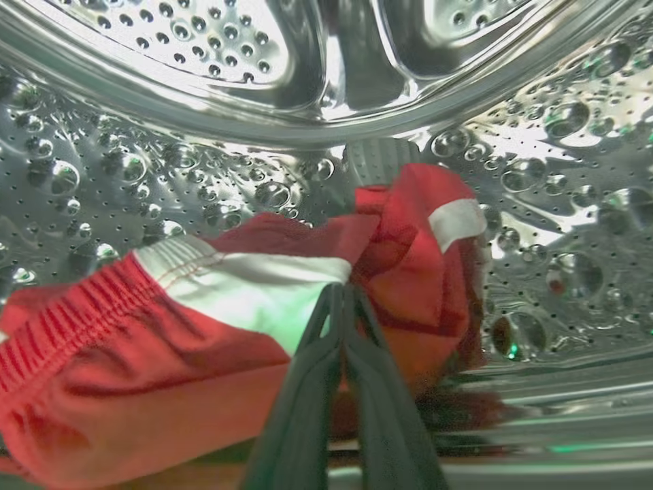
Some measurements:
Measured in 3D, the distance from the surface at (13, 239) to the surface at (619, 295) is 31.8 cm.
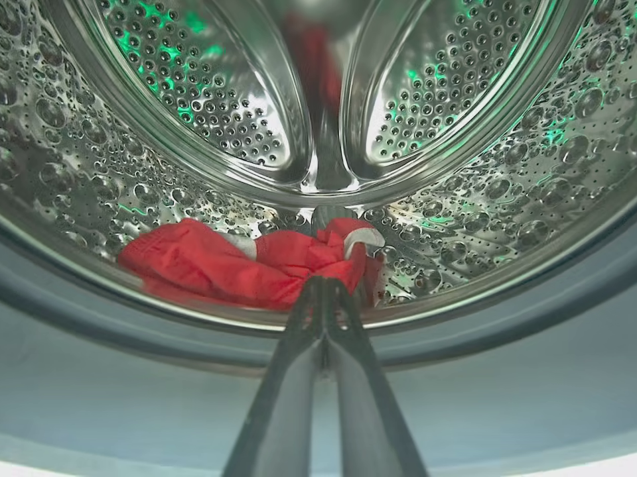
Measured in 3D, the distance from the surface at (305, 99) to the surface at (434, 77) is 15.1 cm.
